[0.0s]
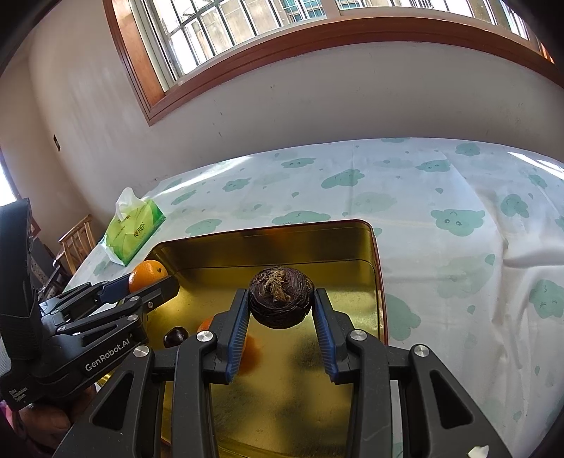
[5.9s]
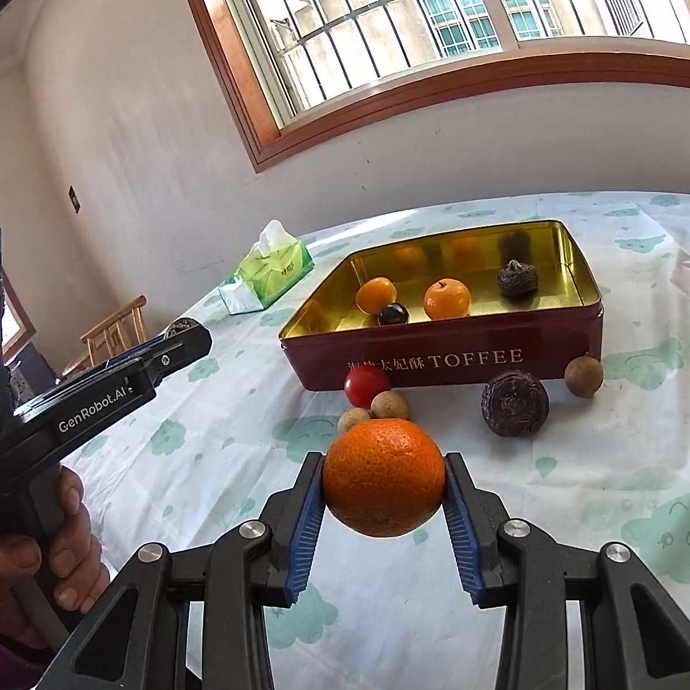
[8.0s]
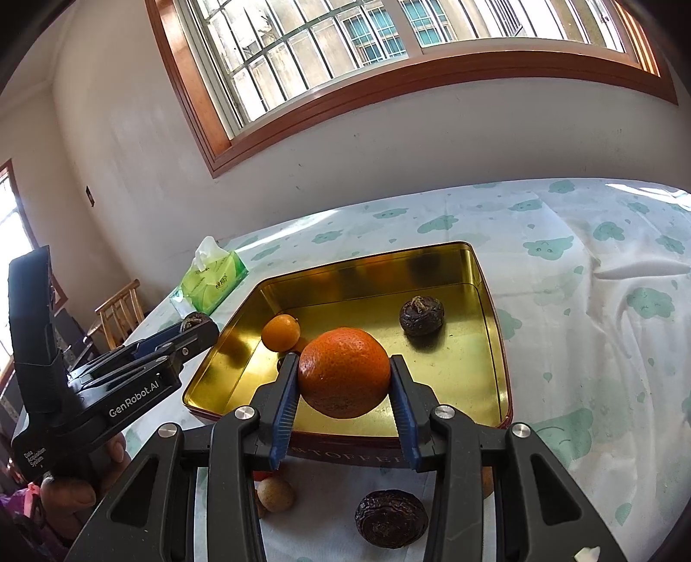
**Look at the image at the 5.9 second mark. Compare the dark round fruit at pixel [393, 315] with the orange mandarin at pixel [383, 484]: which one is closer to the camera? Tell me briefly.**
The orange mandarin is closer to the camera.

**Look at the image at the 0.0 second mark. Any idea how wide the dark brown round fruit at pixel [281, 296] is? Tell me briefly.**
Just about 3.2 cm.

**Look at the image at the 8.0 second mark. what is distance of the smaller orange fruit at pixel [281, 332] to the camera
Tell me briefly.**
The depth is 24.8 cm.

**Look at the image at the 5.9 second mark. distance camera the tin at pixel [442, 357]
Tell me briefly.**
I'd estimate 22.3 cm.

